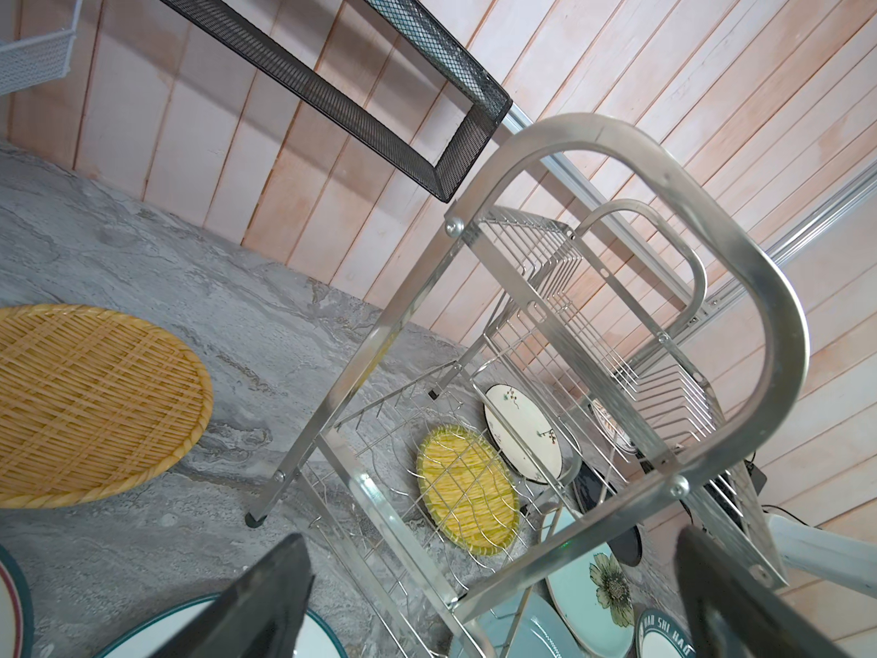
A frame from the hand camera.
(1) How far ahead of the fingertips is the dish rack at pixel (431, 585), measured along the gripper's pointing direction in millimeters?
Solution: 95 mm.
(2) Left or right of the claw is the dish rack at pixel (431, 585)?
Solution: Left for the dish rack at pixel (431, 585).
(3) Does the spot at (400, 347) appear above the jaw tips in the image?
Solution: Yes.
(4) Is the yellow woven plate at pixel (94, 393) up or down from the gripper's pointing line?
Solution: The gripper should go down.
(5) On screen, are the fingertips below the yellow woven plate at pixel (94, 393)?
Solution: Yes.
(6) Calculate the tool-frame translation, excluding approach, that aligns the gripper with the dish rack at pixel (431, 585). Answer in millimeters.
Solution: Move 39 mm to the left and 166 mm down.
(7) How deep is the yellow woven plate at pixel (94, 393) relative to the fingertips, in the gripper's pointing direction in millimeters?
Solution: It's 206 mm.
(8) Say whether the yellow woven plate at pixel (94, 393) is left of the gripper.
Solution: yes
